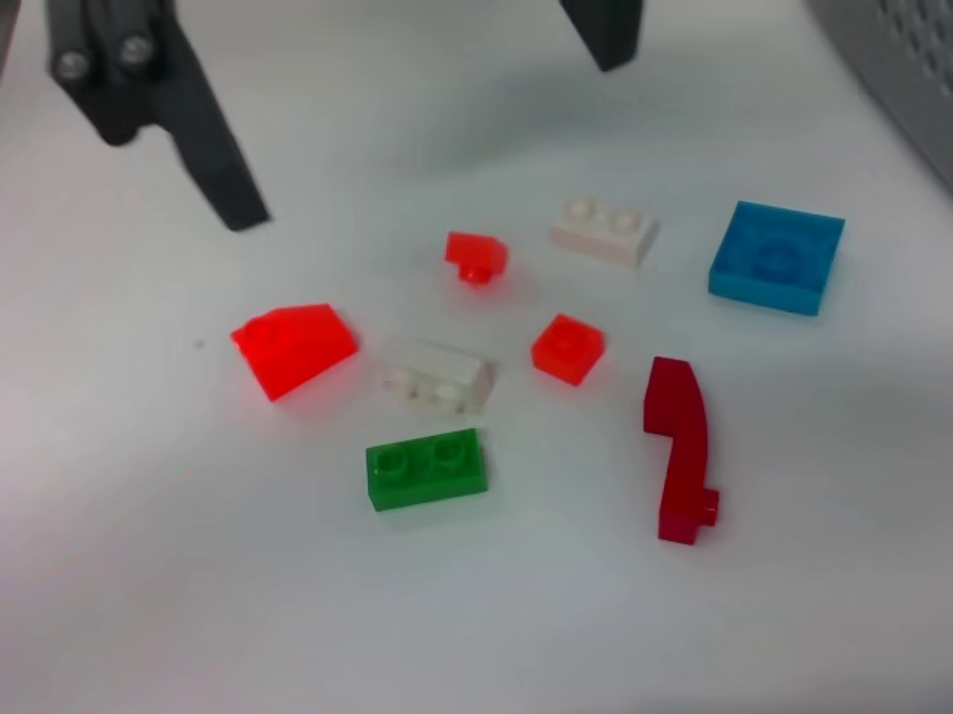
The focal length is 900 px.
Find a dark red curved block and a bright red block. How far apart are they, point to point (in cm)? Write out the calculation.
Dark red curved block: at (678, 444), depth ≈ 23.1 cm
Bright red block: at (295, 350), depth ≈ 26.7 cm
Difference across the image ≈ 10.8 cm
Depth difference = 26.7 - 23.1 = 3.6 cm
Straight-line distance = √(difference across the image² + depth difference²) = √(10.8² + 3.6²) = 11.4 cm
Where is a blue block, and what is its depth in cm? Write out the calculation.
Position in the image: (775, 258)
Opposite edges: (721, 245), (830, 269)
Apparent size = √((830 - 721)² + (269 - 245)²) = 112 px
Actual size ≈ 3.1 cm
Depth = focal length × actual size / apparent size = 900 × 3.1 / 112 = 24.9 cm
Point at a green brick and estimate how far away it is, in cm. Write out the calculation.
Position in the image: (428, 469)
Opposite edges: (367, 481), (484, 459)
Apparent size = √((484 - 367)² + (481 - 459)²) = 119 px
Actual size ≈ 3.2 cm
Depth = focal length × actual size / apparent size = 900 × 3.2 / 119 = 24.2 cm
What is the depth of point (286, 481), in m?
0.256
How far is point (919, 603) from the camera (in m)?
0.211
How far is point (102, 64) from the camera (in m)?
0.173
